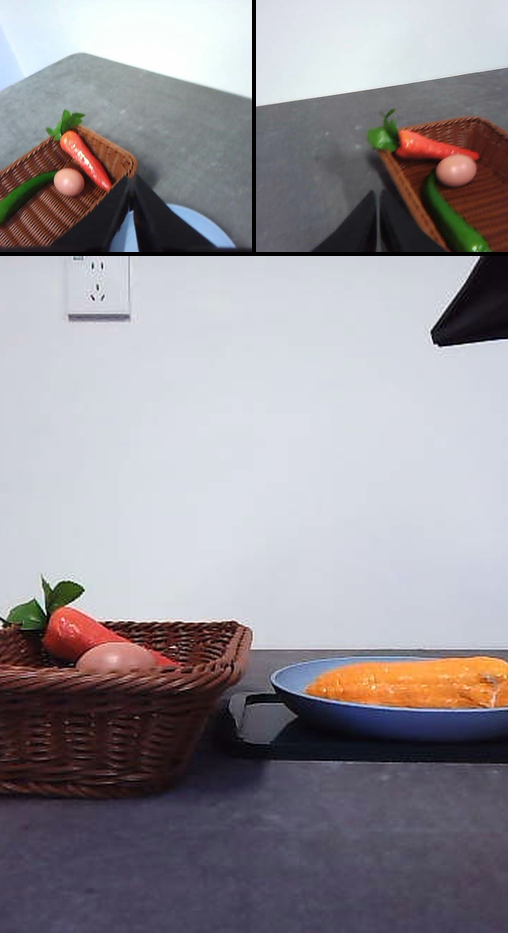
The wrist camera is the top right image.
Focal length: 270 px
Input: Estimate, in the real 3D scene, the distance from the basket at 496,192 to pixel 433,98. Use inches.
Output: 14.3
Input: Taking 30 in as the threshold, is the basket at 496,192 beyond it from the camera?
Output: No.
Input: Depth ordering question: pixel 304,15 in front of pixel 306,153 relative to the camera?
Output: No.
